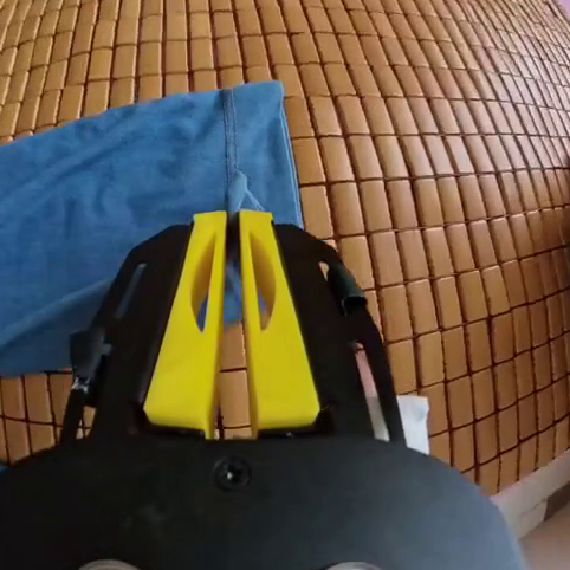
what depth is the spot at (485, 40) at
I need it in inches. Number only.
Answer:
10.5
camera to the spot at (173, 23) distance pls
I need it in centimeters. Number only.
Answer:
21.6
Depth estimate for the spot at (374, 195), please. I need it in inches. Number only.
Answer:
8.8
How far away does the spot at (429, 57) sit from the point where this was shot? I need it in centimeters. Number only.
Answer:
25.1
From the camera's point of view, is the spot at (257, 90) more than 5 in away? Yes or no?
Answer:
yes
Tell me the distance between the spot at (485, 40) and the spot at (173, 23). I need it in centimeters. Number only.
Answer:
33.4
